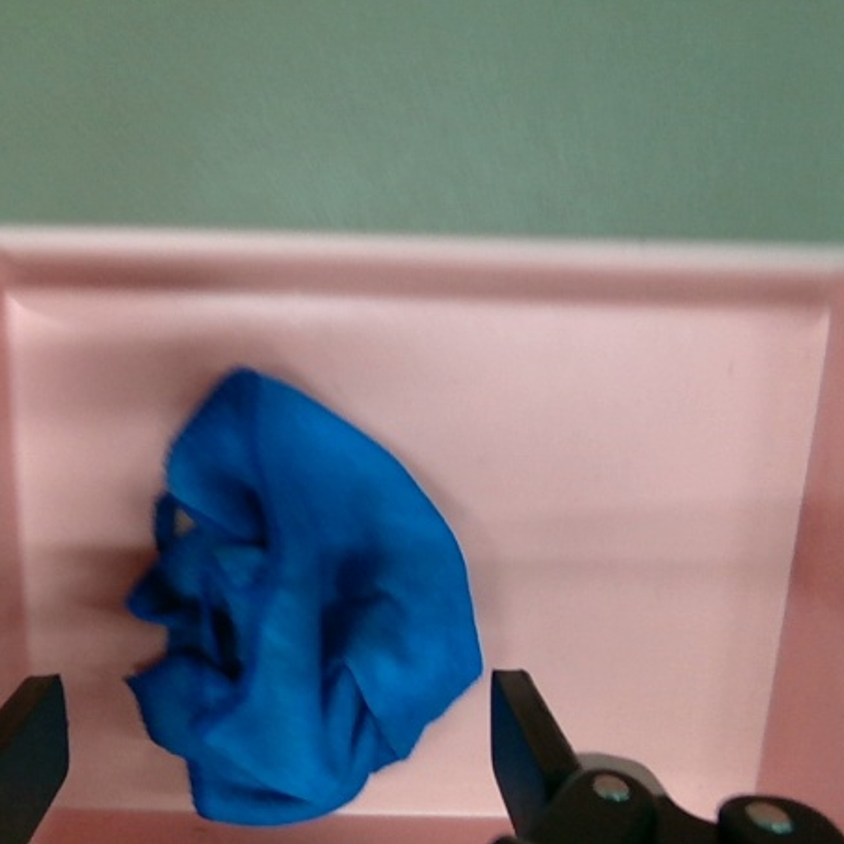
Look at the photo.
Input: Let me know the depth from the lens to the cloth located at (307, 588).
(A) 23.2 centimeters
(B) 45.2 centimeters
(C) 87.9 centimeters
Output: (A)
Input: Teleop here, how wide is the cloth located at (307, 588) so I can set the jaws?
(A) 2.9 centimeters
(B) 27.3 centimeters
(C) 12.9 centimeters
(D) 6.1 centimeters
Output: (C)
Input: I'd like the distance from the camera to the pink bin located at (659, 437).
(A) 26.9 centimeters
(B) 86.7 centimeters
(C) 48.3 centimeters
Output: (A)
